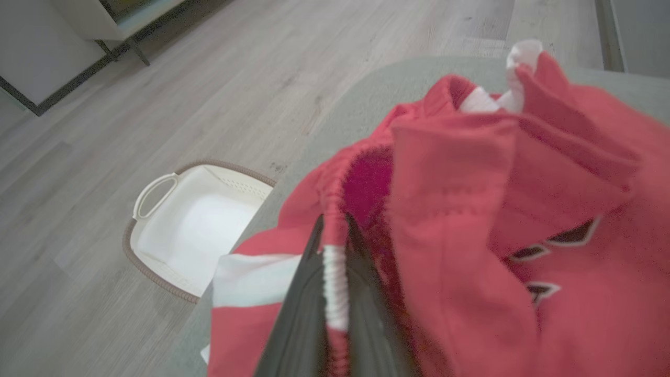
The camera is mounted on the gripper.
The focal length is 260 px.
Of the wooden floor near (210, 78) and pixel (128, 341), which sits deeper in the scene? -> the wooden floor near (210, 78)
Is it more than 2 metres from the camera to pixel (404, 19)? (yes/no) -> No
